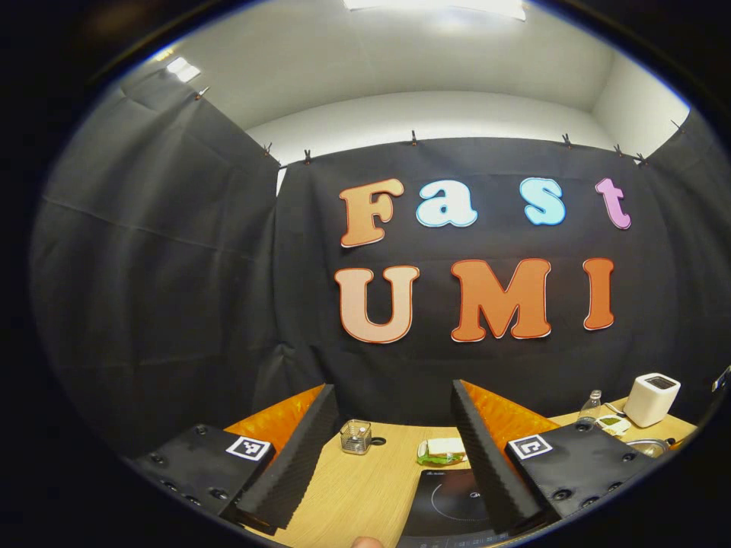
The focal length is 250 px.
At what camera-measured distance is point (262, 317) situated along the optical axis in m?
0.81

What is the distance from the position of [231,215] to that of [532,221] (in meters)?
1.07

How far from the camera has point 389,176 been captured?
3.149 feet

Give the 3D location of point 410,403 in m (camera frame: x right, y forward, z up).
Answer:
(0.146, 0.720, -0.505)

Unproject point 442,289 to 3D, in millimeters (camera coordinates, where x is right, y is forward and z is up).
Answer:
(251, 763, -58)

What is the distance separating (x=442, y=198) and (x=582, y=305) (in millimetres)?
687

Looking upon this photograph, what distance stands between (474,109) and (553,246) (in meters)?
1.69

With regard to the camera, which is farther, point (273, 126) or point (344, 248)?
point (273, 126)

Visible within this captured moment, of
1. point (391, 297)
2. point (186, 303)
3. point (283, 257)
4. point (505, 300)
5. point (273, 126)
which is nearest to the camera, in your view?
point (186, 303)

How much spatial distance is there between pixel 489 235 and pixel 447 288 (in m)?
0.26

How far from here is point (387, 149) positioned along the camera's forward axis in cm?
101.6

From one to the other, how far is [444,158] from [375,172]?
1.010 ft

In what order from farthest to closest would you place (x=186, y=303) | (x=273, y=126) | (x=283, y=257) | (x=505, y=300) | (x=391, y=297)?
(x=273, y=126) > (x=283, y=257) > (x=391, y=297) > (x=505, y=300) > (x=186, y=303)

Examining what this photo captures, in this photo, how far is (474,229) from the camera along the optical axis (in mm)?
770

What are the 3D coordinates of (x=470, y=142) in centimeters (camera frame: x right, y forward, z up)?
(45.9, 87.6, 68.1)

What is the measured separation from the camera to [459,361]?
69.4cm

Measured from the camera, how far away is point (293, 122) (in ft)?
6.57

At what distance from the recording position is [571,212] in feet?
2.10

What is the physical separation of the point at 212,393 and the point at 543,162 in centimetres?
152.1

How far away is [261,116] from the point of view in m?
1.96

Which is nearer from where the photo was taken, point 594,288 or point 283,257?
point 594,288

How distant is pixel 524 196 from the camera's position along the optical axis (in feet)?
2.38

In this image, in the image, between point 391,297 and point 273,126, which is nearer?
point 391,297
